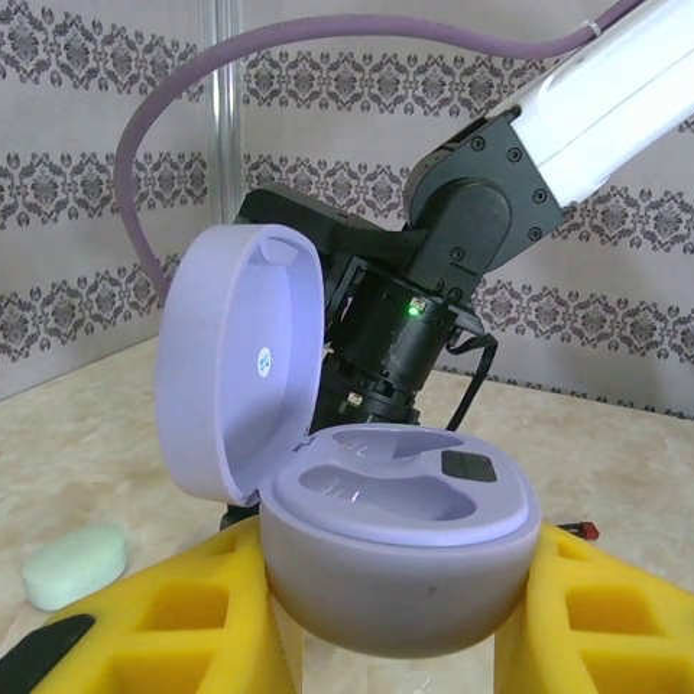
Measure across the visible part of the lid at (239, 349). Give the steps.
True size: about 3.7 cm
Endpoints: (221, 501), (255, 225)
Apparent size = sqrt((255 - 221)^2 + (501 - 225)^2) = 278 px
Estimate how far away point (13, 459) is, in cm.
47.6
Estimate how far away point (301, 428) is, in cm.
10.9
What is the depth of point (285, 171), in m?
0.81
